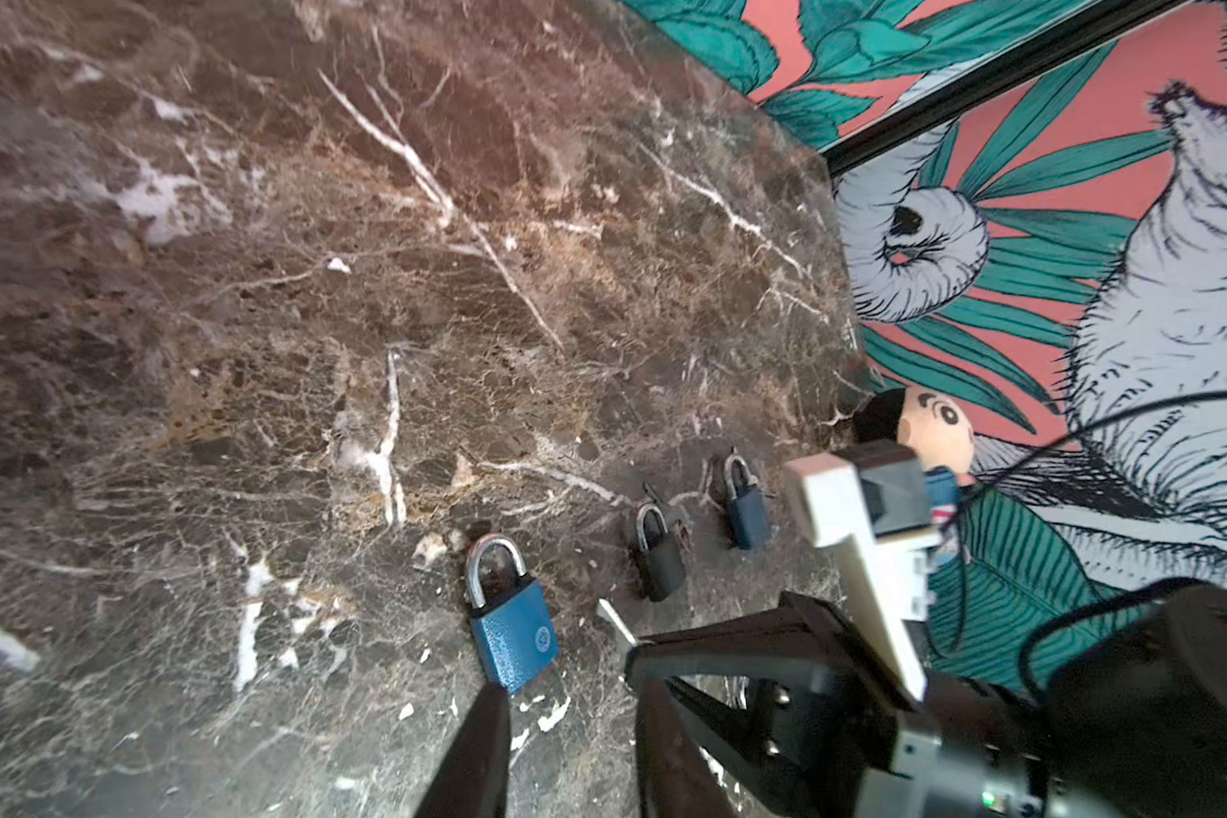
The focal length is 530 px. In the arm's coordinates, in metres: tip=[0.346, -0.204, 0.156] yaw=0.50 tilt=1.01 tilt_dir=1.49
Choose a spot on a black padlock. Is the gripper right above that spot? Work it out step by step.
Black padlock: pixel (661, 556)
Where the gripper would land: (299, 652)
Offset right in the picture ≈ 0.196 m
Offset up in the picture ≈ 0.038 m
Picture right, in the arm's axes = (cos(yaw), sin(yaw)) = (cos(0.50), sin(0.50)) = (0.878, 0.479)
Picture up, in the arm's axes = (-sin(yaw), cos(yaw)) = (-0.479, 0.878)
Move = offset right × picture right + offset up × picture up = 0.196 × (0.878, 0.479) + 0.038 × (-0.479, 0.878) = (0.154, 0.127) m
Target = tip + move = (0.346, -0.204) + (0.154, 0.127) = (0.500, -0.077) m
Length of the move = √(0.154² + 0.127²) = 0.200 m
Lined up (within 0.02 m)? 0.200 ≥ 0.02, so no
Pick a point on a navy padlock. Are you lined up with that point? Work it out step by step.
Navy padlock: pixel (746, 511)
Where the gripper would land: (299, 652)
Offset right in the picture ≈ 0.292 m
Offset up in the picture ≈ 0.069 m
Picture right, in the arm's axes = (cos(yaw), sin(yaw)) = (cos(0.50), sin(0.50)) = (0.878, 0.479)
Picture up, in the arm's axes = (-sin(yaw), cos(yaw)) = (-0.479, 0.878)
Move = offset right × picture right + offset up × picture up = 0.292 × (0.878, 0.479) + 0.069 × (-0.479, 0.878) = (0.223, 0.200) m
Target = tip + move = (0.346, -0.204) + (0.223, 0.200) = (0.569, -0.004) m
Length of the move = √(0.223² + 0.200²) = 0.300 m
Lined up (within 0.02 m)? 0.300 ≥ 0.02, so no
